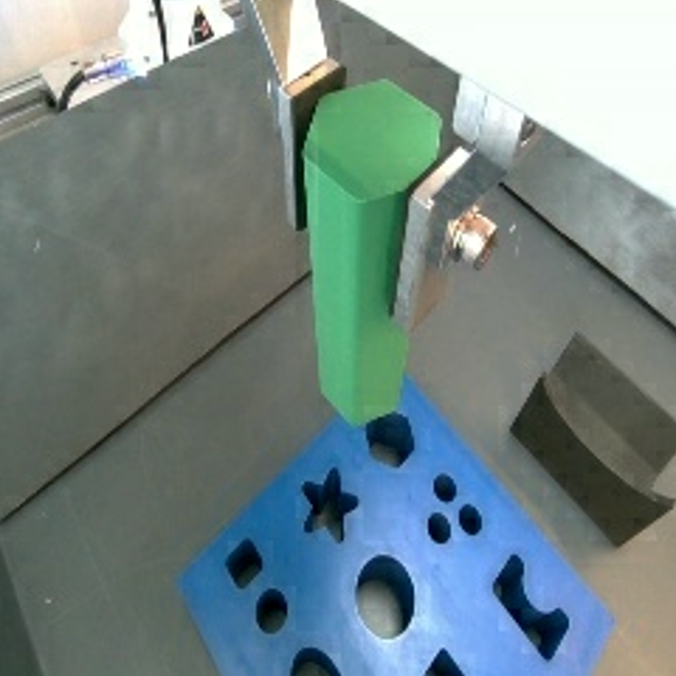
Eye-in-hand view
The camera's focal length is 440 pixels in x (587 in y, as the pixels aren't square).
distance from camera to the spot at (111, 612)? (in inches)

Roughly 13.6 inches

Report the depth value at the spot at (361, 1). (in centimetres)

Roughly 8.8 centimetres

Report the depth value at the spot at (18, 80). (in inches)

Roughly 25.5 inches

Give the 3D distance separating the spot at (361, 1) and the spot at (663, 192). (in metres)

Roughly 0.060 metres

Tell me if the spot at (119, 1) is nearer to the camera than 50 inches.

Yes

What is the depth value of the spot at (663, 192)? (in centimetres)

Roughly 6.4 centimetres

